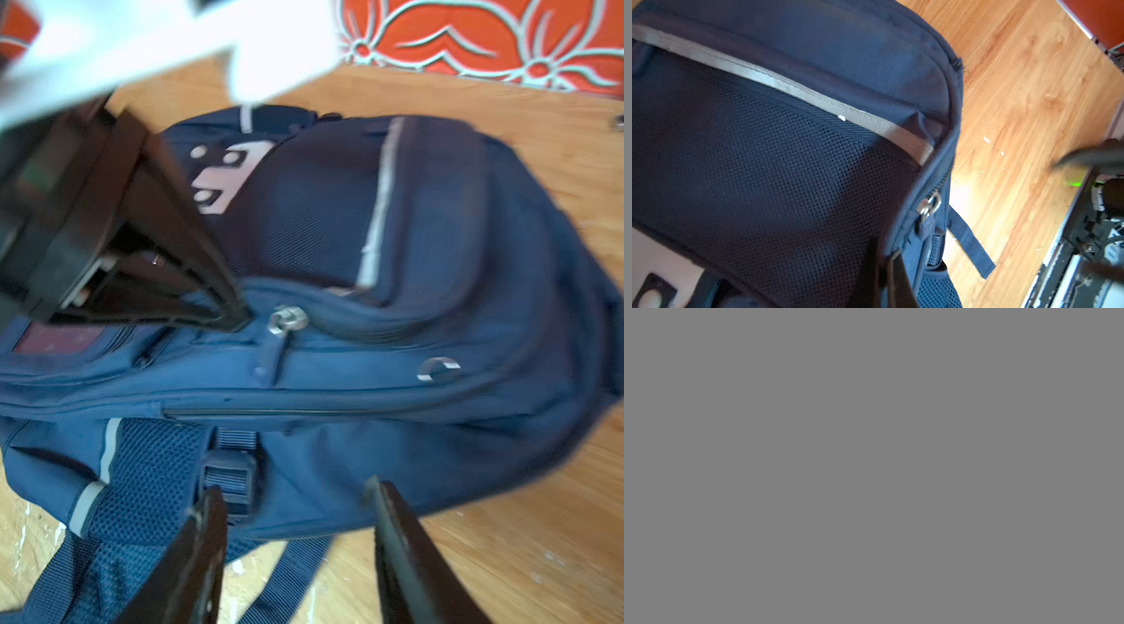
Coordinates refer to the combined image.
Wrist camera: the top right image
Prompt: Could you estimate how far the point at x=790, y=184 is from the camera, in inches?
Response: 3.7 inches

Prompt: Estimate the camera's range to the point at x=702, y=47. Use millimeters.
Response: 97 millimeters

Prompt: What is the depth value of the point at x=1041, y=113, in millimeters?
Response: 293 millimeters

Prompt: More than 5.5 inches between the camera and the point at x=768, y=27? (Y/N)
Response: N

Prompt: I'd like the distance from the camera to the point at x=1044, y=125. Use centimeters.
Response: 29.2 centimeters

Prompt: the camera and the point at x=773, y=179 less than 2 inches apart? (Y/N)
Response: N

